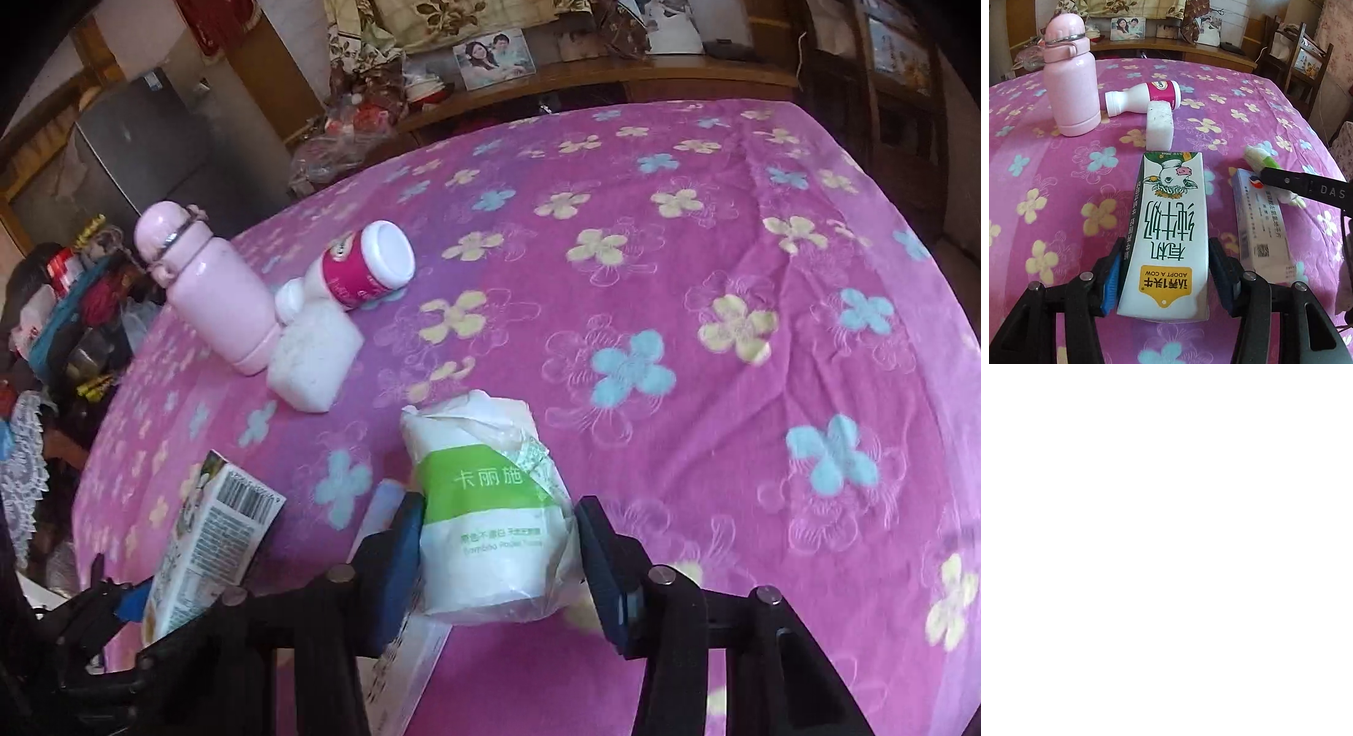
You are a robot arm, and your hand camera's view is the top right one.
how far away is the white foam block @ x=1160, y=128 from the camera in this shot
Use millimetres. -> 192 millimetres
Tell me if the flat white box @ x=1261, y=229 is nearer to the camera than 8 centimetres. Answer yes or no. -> no
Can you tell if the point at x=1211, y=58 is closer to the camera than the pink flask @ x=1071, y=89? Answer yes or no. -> no
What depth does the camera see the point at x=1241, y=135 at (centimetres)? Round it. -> 27 centimetres
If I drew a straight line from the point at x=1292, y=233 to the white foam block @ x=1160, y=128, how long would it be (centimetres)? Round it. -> 19 centimetres
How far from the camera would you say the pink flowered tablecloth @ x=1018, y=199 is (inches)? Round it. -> 6 inches
